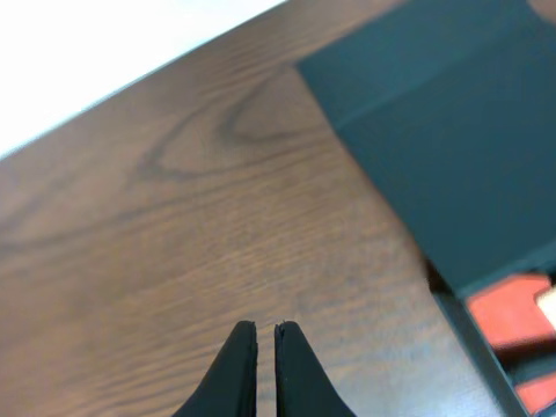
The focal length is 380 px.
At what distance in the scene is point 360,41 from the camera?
358 mm

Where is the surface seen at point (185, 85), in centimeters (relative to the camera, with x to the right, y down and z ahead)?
(-9.5, -12.7, 38.5)

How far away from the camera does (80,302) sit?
364mm

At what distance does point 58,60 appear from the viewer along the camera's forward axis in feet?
1.088

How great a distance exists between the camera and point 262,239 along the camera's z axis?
34.3 cm

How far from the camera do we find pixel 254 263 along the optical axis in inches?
13.41

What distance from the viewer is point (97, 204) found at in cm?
38.0

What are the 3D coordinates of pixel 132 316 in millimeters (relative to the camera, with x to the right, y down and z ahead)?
(-138, 103, 353)

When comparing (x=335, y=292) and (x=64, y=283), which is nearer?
(x=335, y=292)

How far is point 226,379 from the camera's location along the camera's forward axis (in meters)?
0.064

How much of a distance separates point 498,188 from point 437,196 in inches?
1.89

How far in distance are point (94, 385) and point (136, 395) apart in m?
0.044

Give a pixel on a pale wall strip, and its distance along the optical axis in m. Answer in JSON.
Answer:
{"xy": [36, 70], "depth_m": 0.331}

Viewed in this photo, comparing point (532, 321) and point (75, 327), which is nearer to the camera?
point (532, 321)

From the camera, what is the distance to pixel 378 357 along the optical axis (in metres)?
0.309

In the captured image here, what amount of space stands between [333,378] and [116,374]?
0.656ft

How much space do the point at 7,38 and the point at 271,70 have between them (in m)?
0.224

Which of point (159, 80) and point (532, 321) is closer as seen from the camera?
point (532, 321)
